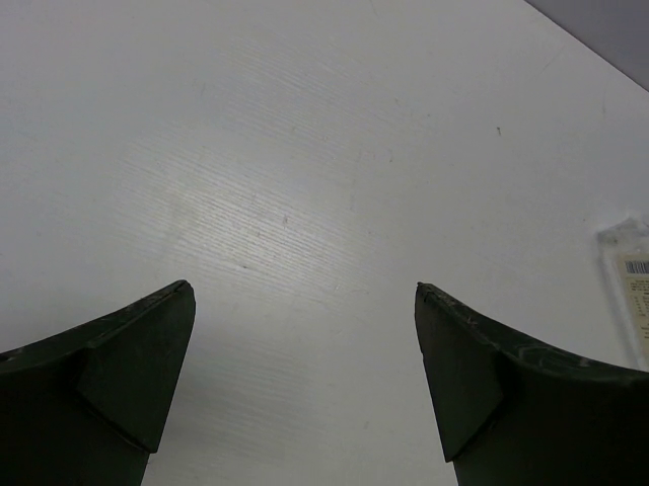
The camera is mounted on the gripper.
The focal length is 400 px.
[request] Guess how far pixel (148, 203) is from the lens. I need it in centimetres.
[reply] As far as I can tell, pixel (148, 203) is 30.0 centimeters from the camera.
[request] what is distance of pixel (354, 16) to the camera
I need it in centimetres.
[reply] The range from the camera to pixel (354, 16) is 37.4 centimeters.
[request] Am I right that pixel (52, 340) is closer to the camera than pixel (194, 87), or not? Reply YES or NO.
[reply] YES
[request] Is pixel (78, 180) more in the foreground than pixel (507, 442)? Reply YES or NO.
[reply] NO
